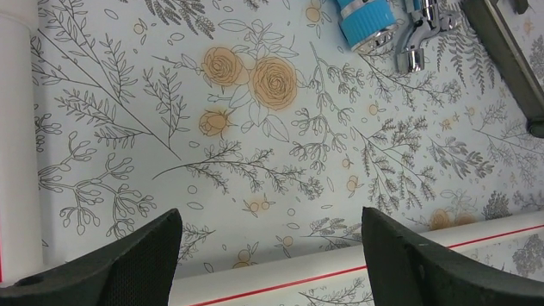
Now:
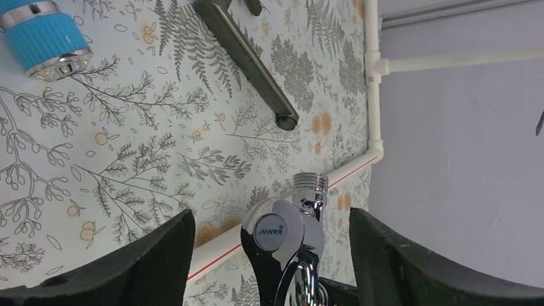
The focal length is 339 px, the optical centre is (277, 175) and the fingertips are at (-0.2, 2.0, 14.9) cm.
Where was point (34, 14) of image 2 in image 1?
[364, 2]
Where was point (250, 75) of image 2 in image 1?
[505, 73]
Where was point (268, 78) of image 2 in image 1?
[528, 76]
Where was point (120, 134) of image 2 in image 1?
[387, 109]
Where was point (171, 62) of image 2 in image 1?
[434, 53]
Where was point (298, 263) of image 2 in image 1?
out of view
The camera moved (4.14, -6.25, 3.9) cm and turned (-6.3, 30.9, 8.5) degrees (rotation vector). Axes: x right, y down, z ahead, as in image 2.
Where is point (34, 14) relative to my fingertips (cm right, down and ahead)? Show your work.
Match in image 1: (364, 2)
Lens distortion: small
Without the rotation = (364, 2) rotated by (6.3, -30.9, -8.5) degrees = (143, -53)
Parallax in x = 143 − 34 = 109 px
Pixels from centre = 143 − 277 = -134 px
Depth = (focal length × move right − pixels from centre × move ahead) ÷ parallax = (339 × 4.14 − (-134) × 3.9) ÷ 109 = (1403.46 − (-522.6)) ÷ 109 = 1926.06 ÷ 109 = 17.7 cm
Right of the camera ≈ -12.9 cm
Down from the camera ≈ -8.5 cm
Offset = (right, down, depth) − fingertips = (-12.9, -8.5, 17.7) − (-0.2, 2.0, 14.9) = (-12.7, -10.5, 2.8) cm
Between the fingers? no
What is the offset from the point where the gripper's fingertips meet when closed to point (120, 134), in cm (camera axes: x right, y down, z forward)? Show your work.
Match in image 1: (387, 109)
Lens distortion: small
Without the rotation = (387, 109) rotated by (6.3, -30.9, -8.5) degrees = (186, 68)
Parallax in x = 186 − 120 = 66 px
Pixels from centre = 186 − 277 = -91 px
Depth = (focal length × move right − pixels from centre × move ahead) ÷ parallax = (339 × 4.14 − (-91) × 3.9) ÷ 66 = (1403.46 − (-354.9)) ÷ 66 = 1758.36 ÷ 66 = 26.6 cm
Right of the camera = (x − centre x) × depth ÷ focal length = (120 − 277) × 26.6 ÷ 339 = -12.3 cm
Down from the camera = (y − centre y) × depth ÷ focal length = (134 − 175) × 26.6 ÷ 339 = -3.2 cm
Offset = (right, down, depth) − fingertips = (-12.3, -3.2, 26.6) − (-0.2, 2.0, 14.9) = (-12.1, -5.2, 11.7) cm
Between the fingers? no
